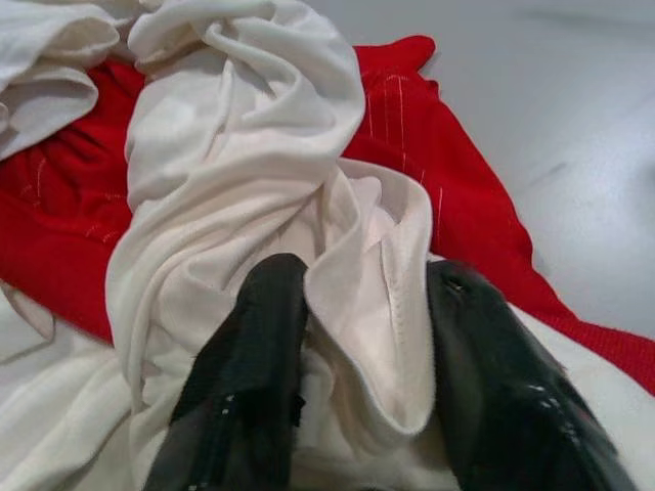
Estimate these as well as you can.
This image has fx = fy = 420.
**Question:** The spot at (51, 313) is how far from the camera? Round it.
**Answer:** 14 centimetres.

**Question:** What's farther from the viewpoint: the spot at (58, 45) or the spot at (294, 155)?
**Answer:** The spot at (58, 45).

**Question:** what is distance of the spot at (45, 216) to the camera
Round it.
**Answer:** 15 centimetres.

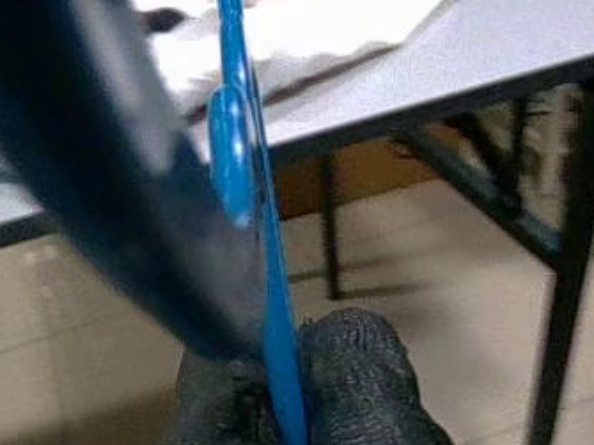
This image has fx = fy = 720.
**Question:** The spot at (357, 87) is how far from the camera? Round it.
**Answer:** 45 centimetres.

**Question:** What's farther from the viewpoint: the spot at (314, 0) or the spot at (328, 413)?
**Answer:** The spot at (314, 0).

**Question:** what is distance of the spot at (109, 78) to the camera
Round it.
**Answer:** 5 centimetres.

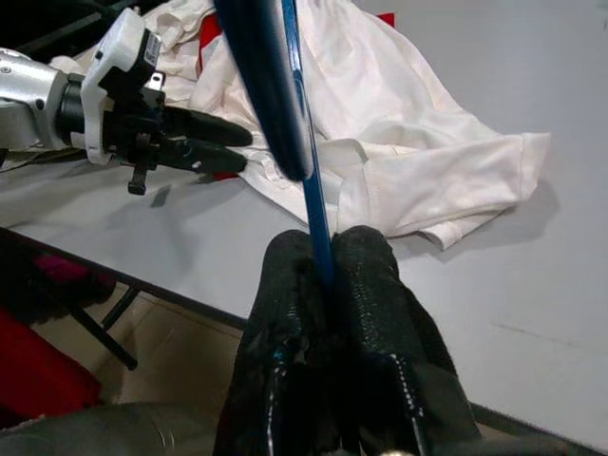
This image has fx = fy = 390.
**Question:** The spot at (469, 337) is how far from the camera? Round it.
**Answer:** 18 centimetres.

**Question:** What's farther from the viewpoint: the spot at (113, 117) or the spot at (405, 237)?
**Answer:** The spot at (113, 117).

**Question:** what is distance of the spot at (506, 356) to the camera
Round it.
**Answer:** 17 centimetres.

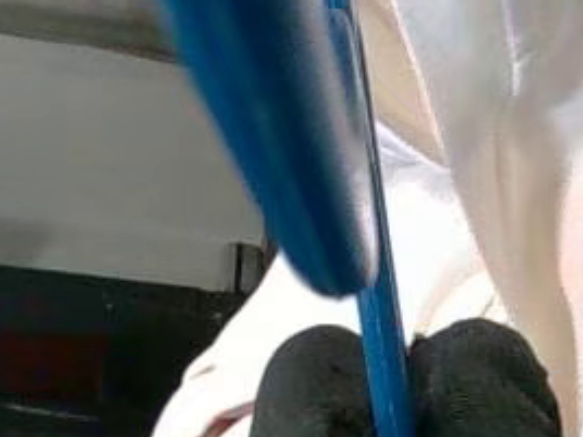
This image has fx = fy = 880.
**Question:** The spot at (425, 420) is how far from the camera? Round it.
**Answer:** 7 centimetres.

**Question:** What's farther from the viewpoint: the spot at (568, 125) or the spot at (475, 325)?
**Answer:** The spot at (568, 125).

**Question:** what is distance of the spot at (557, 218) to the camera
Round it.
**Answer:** 20 centimetres.

